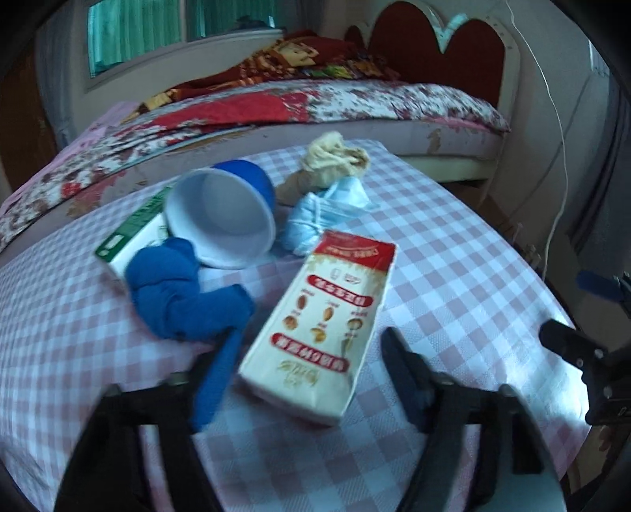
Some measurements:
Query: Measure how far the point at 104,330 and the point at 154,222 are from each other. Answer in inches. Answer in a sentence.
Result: Measured point to point, the point at 104,330 and the point at 154,222 are 4.1 inches apart.
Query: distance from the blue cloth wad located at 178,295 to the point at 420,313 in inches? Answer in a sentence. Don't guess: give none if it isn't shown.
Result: Going straight from the blue cloth wad located at 178,295 to the point at 420,313 covers 6.1 inches.
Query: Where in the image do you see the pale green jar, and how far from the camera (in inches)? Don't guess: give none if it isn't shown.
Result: none
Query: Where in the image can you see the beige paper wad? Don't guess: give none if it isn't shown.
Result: 335,158
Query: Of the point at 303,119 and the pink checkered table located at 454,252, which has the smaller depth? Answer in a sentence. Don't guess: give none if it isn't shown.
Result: Of the point at 303,119 and the pink checkered table located at 454,252, the one in front from the camera's view is the pink checkered table located at 454,252.
